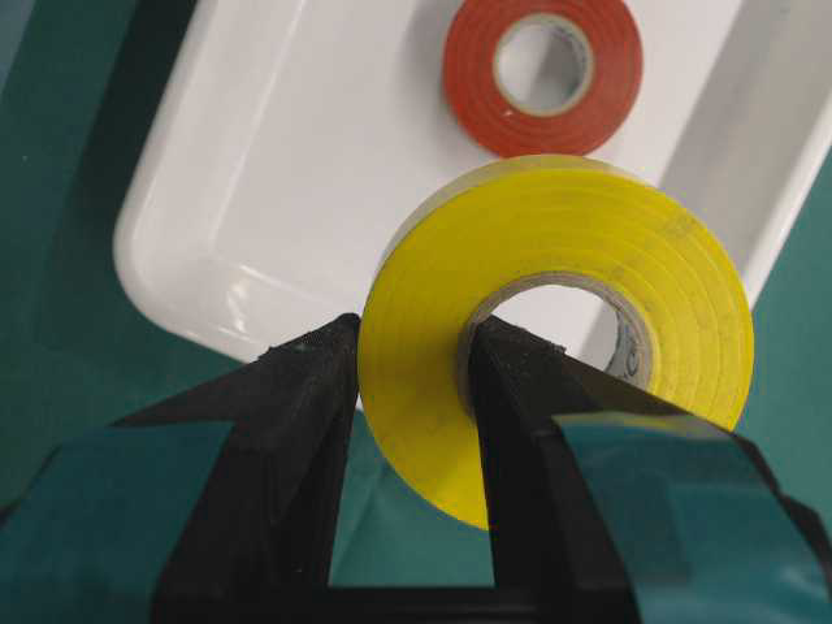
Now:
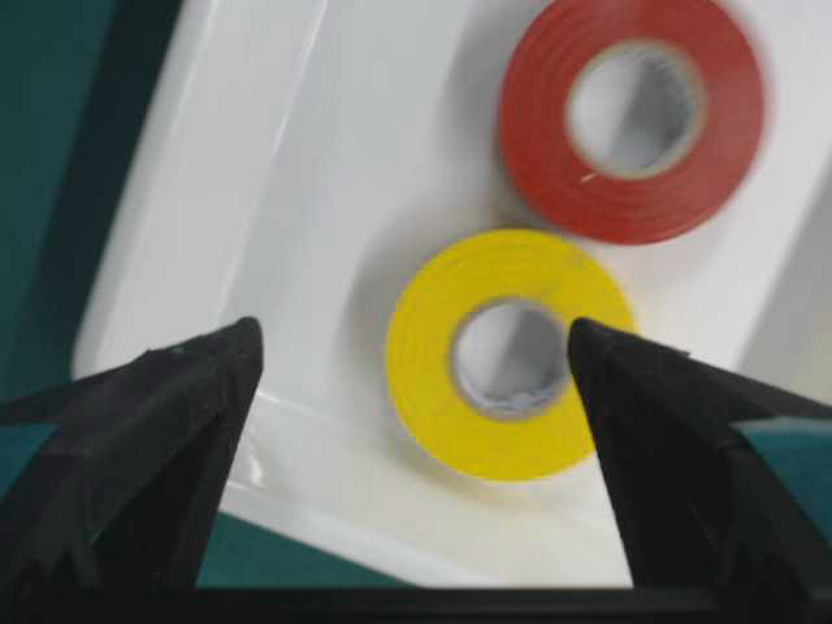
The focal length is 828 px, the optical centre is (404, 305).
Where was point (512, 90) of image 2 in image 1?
[453, 48]
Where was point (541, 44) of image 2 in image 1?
[474, 14]
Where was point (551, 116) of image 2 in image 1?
[482, 68]
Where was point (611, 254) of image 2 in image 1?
hidden
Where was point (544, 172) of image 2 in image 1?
[477, 110]
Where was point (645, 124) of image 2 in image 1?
[554, 75]
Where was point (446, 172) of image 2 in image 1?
[405, 112]
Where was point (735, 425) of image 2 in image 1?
on the gripper
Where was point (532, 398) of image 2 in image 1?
hidden
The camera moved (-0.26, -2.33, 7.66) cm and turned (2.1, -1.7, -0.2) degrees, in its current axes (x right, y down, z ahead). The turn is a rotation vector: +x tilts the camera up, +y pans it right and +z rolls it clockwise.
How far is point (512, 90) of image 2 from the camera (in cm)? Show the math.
Same point in image 1: (453, 48)
Lens distortion: small
Corrected for the turn = (453, 48) rotated by (-2.1, 1.7, 0.2) degrees = (478, 81)
Disparity in x = 478 - 512 = -34 px
Pixels from centre = 478 - 404 = 74 px
Depth = (focal length * move right - pixels from centre * move ahead) / disparity = (828 * (-0.26) - 74 * 7.66) / (-34) = (-215.28 - 566.84) / (-34) = -782.12 / (-34) = 23.0 cm
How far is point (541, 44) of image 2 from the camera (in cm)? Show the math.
Same point in image 1: (474, 14)
Lens distortion: small
Corrected for the turn = (474, 14) rotated by (-2.1, 1.7, 0.2) degrees = (499, 47)
Disparity in x = 499 - 541 = -42 px
Pixels from centre = 499 - 404 = 95 px
Depth = (focal length * move right - pixels from centre * move ahead) / disparity = (828 * (-0.26) - 95 * 7.66) / (-42) = (-215.28 - 727.7) / (-42) = -942.98 / (-42) = 22.5 cm
